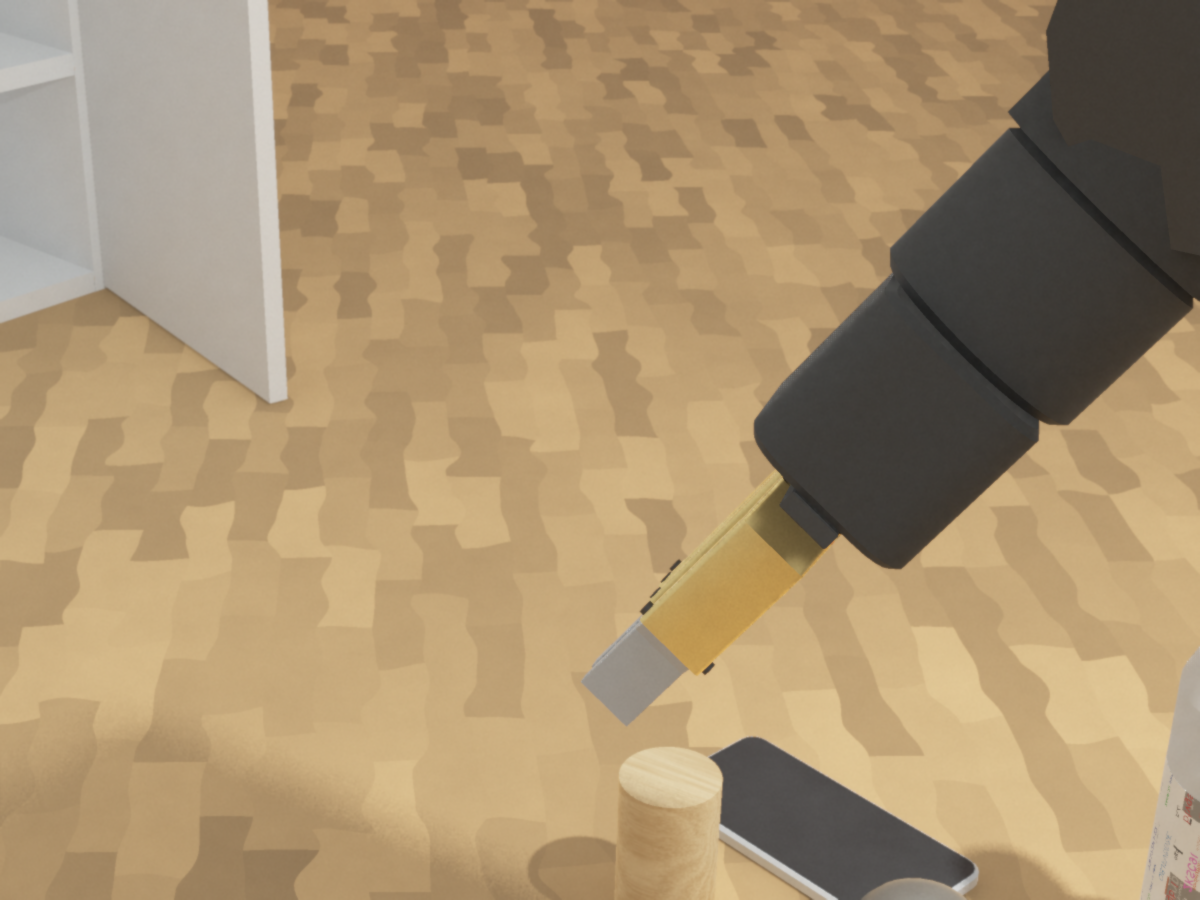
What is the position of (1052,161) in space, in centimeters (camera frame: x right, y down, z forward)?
(11.9, -7.6, 51.4)

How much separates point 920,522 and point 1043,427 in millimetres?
900

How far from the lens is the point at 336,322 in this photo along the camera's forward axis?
5.065ft

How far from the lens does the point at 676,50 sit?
232.1 cm

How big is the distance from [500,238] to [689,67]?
24.28 inches

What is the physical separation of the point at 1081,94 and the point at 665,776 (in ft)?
1.484

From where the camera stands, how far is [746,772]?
1.000 meters

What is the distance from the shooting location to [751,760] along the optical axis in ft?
3.312

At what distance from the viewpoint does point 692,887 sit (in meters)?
0.880

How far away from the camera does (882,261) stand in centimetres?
169.7

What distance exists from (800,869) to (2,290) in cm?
89.4

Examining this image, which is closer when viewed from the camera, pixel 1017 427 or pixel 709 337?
pixel 1017 427

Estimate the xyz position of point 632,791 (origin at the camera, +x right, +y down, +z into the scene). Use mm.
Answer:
(14, 151, 867)

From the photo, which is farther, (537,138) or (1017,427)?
(537,138)

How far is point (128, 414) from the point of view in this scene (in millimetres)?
1383

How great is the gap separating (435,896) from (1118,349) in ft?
1.657

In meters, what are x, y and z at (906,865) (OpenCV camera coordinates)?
(0.146, 0.199, 0.935)

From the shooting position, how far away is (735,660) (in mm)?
1111

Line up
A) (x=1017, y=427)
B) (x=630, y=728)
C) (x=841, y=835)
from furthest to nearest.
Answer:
(x=630, y=728) → (x=841, y=835) → (x=1017, y=427)

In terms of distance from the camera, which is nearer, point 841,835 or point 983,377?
point 983,377

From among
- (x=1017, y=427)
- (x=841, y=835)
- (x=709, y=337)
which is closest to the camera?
(x=1017, y=427)

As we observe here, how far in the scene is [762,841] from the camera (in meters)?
0.949

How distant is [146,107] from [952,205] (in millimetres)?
1016
